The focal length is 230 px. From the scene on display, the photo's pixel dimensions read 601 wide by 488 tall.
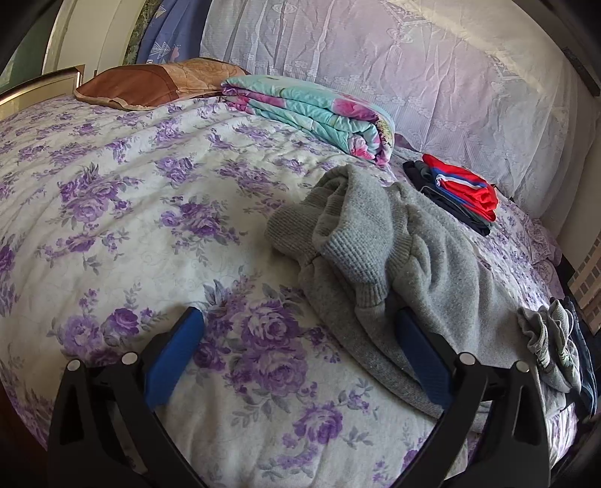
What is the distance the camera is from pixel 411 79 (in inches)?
23.91

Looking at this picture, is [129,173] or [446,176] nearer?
[129,173]

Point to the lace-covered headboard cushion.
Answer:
(413, 75)

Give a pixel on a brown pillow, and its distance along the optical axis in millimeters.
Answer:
(150, 85), 316 millimeters

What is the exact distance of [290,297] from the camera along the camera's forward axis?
0.131m

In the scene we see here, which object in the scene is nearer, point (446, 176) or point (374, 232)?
point (374, 232)

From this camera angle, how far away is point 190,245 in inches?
5.12

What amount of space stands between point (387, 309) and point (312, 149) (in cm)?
33.3

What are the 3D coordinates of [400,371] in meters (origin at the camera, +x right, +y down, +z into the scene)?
(0.054, 0.066, 0.100)

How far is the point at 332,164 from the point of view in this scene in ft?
1.142

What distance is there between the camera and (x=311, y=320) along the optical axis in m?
0.124

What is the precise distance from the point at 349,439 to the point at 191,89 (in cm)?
62.6

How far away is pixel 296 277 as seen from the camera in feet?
0.472

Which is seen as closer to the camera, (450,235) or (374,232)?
(374,232)

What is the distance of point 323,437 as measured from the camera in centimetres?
7.5

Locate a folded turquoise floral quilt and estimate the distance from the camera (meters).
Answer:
[308,109], 0.443 meters

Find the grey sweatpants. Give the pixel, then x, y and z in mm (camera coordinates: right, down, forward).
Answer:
[379,240], at (41, -3, 112)

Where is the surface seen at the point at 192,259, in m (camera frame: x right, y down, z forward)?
(-0.062, 0.008, 0.123)

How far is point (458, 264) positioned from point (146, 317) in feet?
0.595

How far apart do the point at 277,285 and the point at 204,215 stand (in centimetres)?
7.4

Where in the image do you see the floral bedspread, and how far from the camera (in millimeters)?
(113, 188), 132 millimeters

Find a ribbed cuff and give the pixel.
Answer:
[353,259]

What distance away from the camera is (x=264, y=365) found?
0.096 meters
